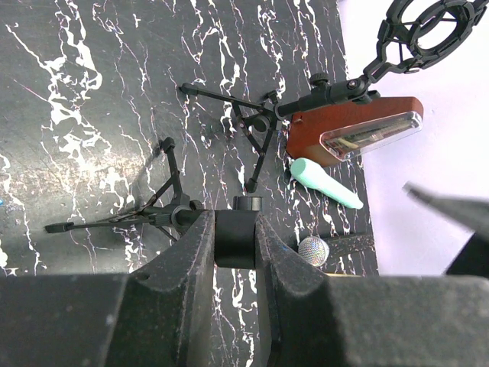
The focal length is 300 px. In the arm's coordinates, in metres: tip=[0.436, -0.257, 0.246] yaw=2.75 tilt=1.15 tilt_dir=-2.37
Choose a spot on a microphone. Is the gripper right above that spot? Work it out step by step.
Microphone: pixel (313, 248)
Where the gripper would land: (235, 222)
Offset right in the image: about 0.335 m
Offset up in the image: about -0.044 m
Image right, in the arm's axes = (cos(yaw), sin(yaw)) = (cos(2.75), sin(2.75)) = (-0.924, 0.382)
Image up, in the arm's axes = (-sin(yaw), cos(yaw)) = (-0.382, -0.924)
Move = offset right * image right + offset up * image up = 0.335 * (-0.924, 0.382) + (-0.044) * (-0.382, -0.924) = (-0.293, 0.169) m
New position = tip + move = (0.436, -0.257) + (-0.293, 0.169) = (0.143, -0.088) m
Distance to move = sqrt((-0.293)^2 + 0.169^2) = 0.338 m
Lined up (within 0.02 m)? 0.338 >= 0.02, so no
